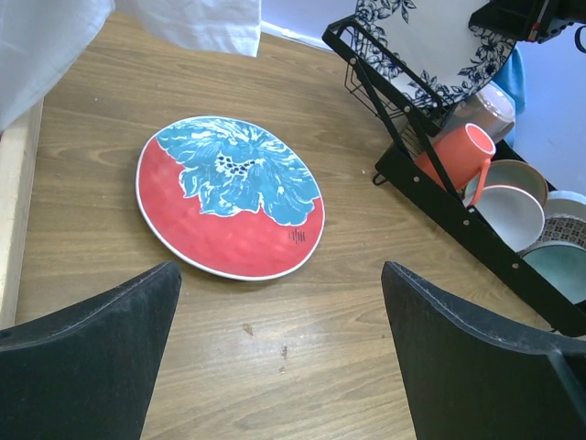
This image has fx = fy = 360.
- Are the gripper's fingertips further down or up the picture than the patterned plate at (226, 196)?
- Down
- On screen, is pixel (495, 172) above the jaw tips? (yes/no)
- Yes
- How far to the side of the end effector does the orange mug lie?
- Right 24.3 cm
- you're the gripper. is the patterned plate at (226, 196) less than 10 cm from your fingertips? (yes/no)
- No
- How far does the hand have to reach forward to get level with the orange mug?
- 31.5 cm
